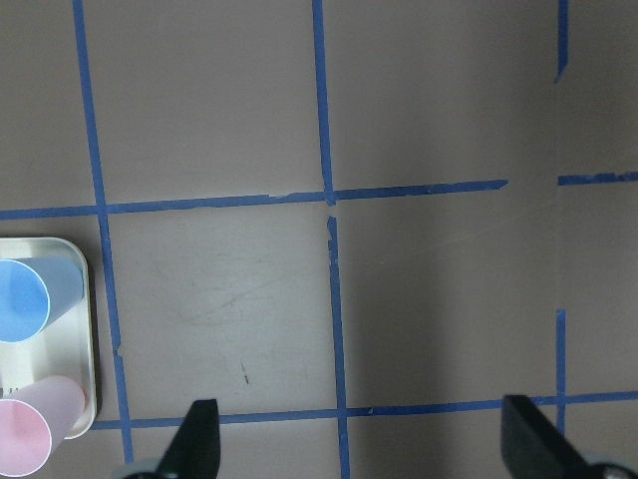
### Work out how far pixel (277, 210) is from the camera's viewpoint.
0.484 metres.

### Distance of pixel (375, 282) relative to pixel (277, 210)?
0.129 metres.

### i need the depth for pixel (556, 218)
0.483 metres.

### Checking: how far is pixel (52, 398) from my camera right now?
0.453 metres.

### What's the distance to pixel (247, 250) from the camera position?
0.489 metres.

